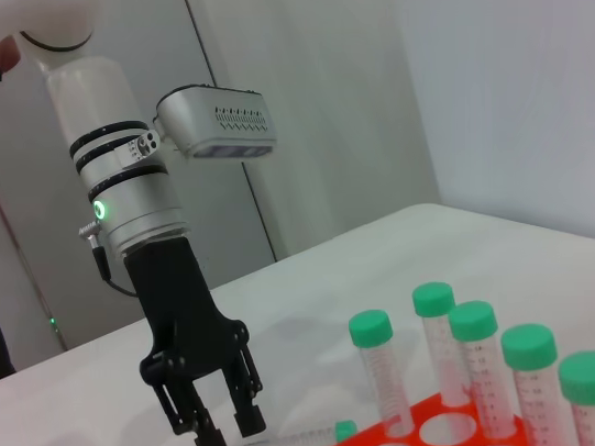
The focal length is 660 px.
How far back from the lens is the tube at column 290, row 438 in centimetres? Estimated at 47.2cm.
How far back from the lens is the point at column 195, row 66 in centimetres? Estimated at 180.8cm.
How far back from the lens is the point at column 66, row 338 in centimetres? Estimated at 190.8cm.
How far back from the lens is the point at column 409, row 147 in centimetres? Estimated at 113.8cm.
How far back from the lens is the point at column 14, row 202 in centimetres? Estimated at 178.6cm.
